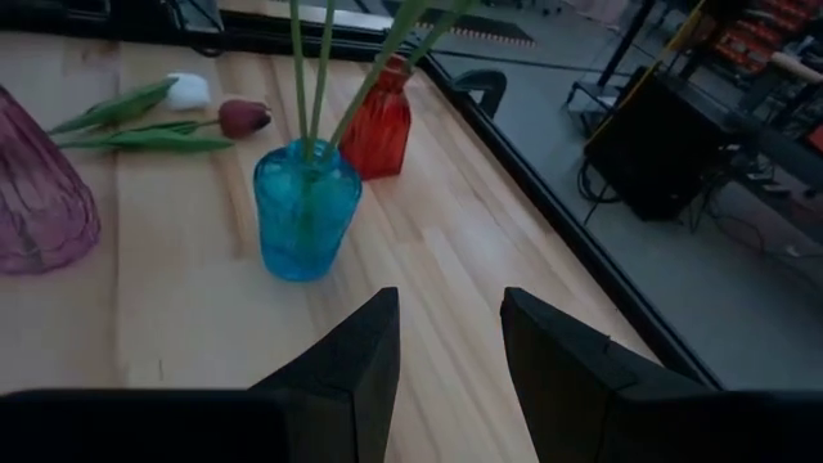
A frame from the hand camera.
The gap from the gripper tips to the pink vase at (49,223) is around 26.6 centimeters.
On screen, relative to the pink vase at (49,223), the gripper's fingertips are lower.
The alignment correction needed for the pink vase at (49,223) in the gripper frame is 22.8 centimeters to the left and 2.4 centimeters down.
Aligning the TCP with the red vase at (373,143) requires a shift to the left.
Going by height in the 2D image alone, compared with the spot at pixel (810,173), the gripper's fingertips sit lower.
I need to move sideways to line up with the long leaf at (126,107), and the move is 26.3 centimeters to the left.
